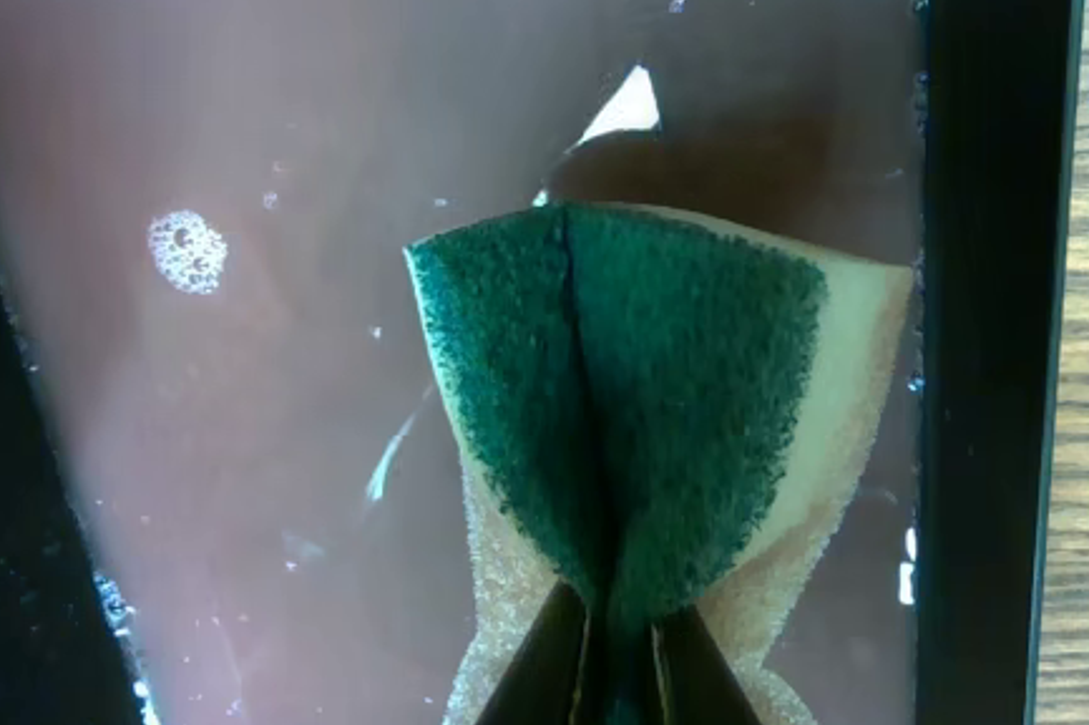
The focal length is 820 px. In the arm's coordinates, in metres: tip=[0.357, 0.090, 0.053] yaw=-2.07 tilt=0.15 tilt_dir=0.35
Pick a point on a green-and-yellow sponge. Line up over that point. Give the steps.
Green-and-yellow sponge: at (637, 404)
Where the gripper would land: (614, 621)
Gap right in the picture ≈ 0.002 m
Gap up in the picture ≈ 0.024 m
Picture right, in the arm's axes = (cos(yaw), sin(yaw)) = (cos(-2.07), sin(-2.07)) = (-0.479, -0.878)
Picture up, in the arm's axes = (-sin(yaw), cos(yaw)) = (0.878, -0.479)
Move = gap right * picture right + gap up * picture up = 0.002 * (-0.479, -0.878) + 0.024 * (0.878, -0.479) = (0.020, -0.013) m
Target = tip + move = (0.357, 0.090) + (0.020, -0.013) = (0.377, 0.077) m
Distance to move = sqrt(0.020^2 + (-0.013)^2) = 0.024 m
Already lined up (within 0.02 m)? 0.024 >= 0.02, so no
